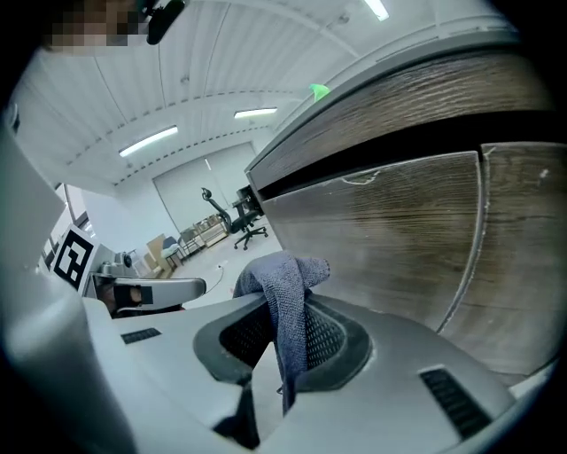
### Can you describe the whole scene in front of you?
My gripper is beside a piece of furniture with dark wood-grain panels, and it is holding something soft and blue-grey. Behind it is a bright room with white walls, a ribbed white ceiling and strip lights. An office chair and some boxes stand at the far end.

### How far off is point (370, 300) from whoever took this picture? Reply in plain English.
Point (370, 300) sits about 219 millimeters away.

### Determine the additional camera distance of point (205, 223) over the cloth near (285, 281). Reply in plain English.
My estimate is 3573 millimeters.

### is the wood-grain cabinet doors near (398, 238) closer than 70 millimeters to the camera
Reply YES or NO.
NO.

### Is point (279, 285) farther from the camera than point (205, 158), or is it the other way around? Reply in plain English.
I think point (205, 158).

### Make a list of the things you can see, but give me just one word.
Chair

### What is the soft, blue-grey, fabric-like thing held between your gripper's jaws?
A cloth

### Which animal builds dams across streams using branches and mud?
Beavers build dams across streams using branches and mud.

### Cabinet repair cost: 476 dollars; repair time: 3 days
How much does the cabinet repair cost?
The cabinet repair costs 476 dollars.

